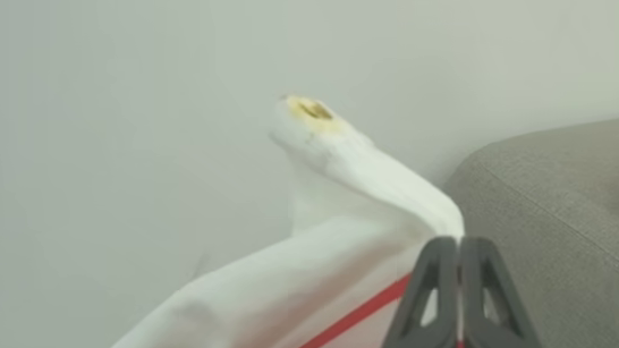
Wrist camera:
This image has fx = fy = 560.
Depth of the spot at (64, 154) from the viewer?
Approximately 0.548 m.
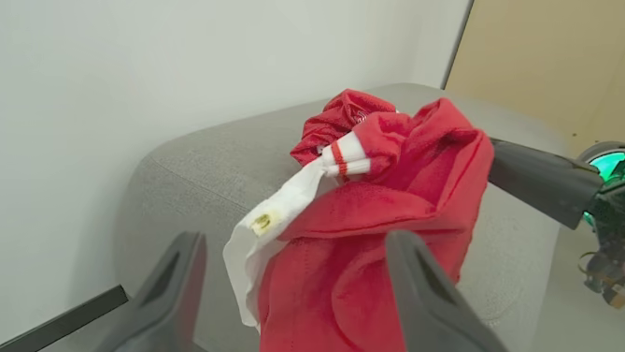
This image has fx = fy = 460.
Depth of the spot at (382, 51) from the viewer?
Approximately 1.256 m.
